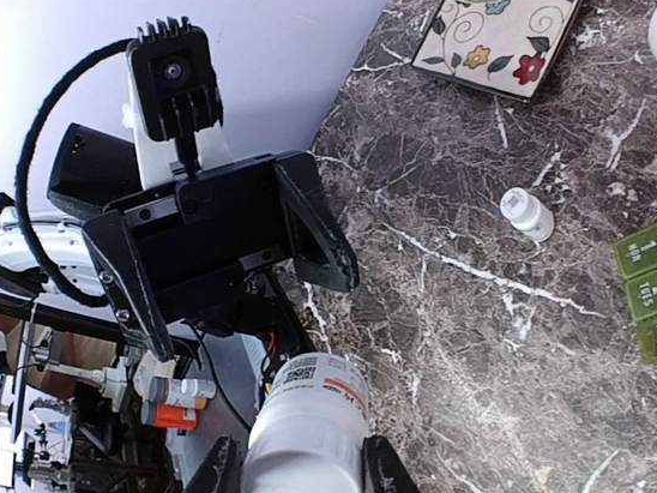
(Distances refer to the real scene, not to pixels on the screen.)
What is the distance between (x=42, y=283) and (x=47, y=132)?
0.283 metres

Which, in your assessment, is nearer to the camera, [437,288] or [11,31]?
[437,288]

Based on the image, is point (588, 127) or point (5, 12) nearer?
point (588, 127)

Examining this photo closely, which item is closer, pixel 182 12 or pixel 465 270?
pixel 465 270

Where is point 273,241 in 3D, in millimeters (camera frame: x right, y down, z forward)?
(-30, -3, 222)

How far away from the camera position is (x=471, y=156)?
1.312 ft

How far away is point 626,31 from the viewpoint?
272mm

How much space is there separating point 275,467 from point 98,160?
0.227m

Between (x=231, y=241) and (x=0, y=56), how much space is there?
1.916 ft

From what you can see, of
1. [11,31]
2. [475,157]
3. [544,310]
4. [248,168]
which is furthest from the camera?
[11,31]

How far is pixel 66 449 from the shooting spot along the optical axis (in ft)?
8.946

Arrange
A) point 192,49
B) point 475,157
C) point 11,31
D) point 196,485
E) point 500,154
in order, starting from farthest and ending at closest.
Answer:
point 11,31
point 475,157
point 500,154
point 192,49
point 196,485

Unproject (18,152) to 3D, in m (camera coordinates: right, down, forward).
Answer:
(-0.503, -0.155, 0.525)

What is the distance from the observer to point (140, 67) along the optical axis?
0.149 meters

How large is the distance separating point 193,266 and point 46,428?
3868 millimetres

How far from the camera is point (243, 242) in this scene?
215 millimetres

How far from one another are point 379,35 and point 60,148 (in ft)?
1.781

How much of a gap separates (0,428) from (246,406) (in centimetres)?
349.8

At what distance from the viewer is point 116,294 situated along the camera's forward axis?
0.174 meters

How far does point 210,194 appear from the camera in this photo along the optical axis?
0.194 metres

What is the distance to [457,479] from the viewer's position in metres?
0.306

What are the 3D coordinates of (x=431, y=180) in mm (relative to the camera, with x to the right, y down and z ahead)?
(113, -72, 439)

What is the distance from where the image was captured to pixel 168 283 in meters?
0.201
